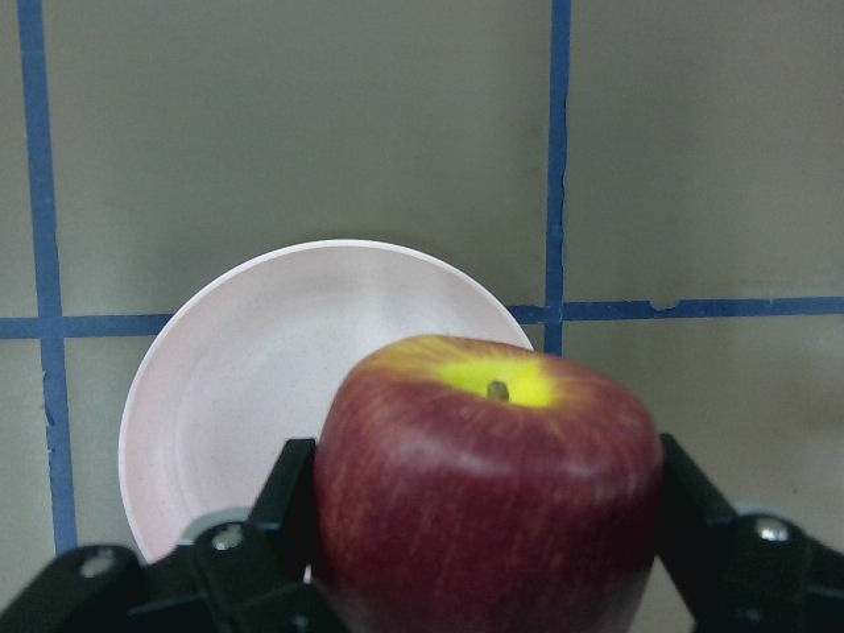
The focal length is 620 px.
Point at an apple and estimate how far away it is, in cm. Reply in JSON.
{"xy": [488, 488], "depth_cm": 10.3}
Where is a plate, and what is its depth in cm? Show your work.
Pixel: (249, 381)
Opposite edges: (117, 463), (452, 266)
Size in the image = √((452 − 117)² + (463 − 266)²) = 389 px
True size ≈ 16.7 cm
Distance from the camera = focal length × true size ÷ size in the image = 620 × 16.7 ÷ 389 = 26.6 cm
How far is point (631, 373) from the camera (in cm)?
32.8
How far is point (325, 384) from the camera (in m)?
0.296
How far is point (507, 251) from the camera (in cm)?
31.0
